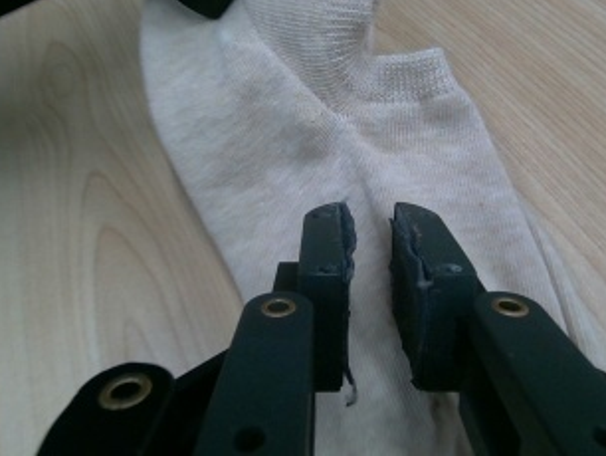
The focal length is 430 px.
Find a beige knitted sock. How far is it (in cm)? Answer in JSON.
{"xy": [303, 123], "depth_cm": 13.4}
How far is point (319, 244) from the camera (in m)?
0.081
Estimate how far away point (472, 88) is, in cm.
15.5
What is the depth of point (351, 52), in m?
0.139
